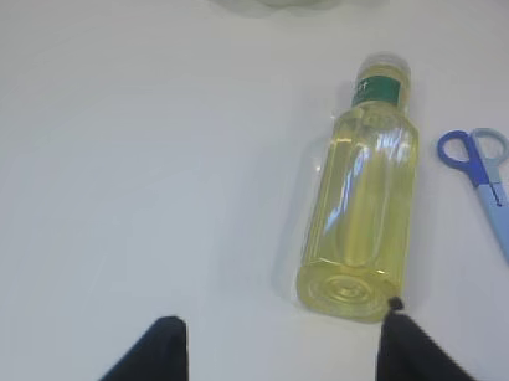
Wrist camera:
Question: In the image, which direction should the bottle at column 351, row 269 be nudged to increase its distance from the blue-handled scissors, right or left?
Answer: left

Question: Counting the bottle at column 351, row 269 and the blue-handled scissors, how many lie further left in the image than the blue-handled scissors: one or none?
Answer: one

